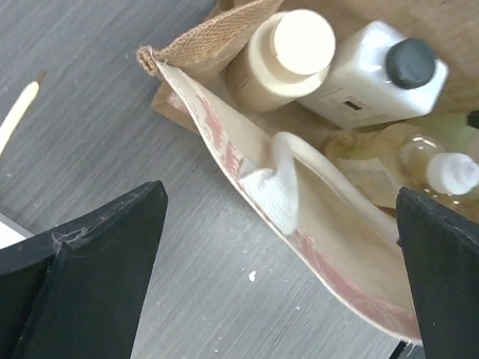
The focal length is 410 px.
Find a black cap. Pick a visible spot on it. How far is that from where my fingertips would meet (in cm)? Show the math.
Where the fingertips would meet: pixel (280, 191), depth ≈ 14.9 cm
Black cap: pixel (410, 61), depth ≈ 28.7 cm
Forward = object depth - fingertip depth = 28.7 - 14.9 = 13.8 cm
Right of the fingertips ≈ 8.9 cm
Down from the fingertips ≈ -7.5 cm
Total distance = √(forward² + right² + down²) = √(13.8² + 8.9² + (-7.5)²) = 18.1 cm
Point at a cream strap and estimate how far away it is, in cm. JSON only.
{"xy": [12, 119], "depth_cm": 37.7}
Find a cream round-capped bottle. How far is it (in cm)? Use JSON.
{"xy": [282, 64], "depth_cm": 29.0}
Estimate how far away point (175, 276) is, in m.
0.413
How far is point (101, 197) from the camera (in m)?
0.397
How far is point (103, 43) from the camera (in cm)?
40.2
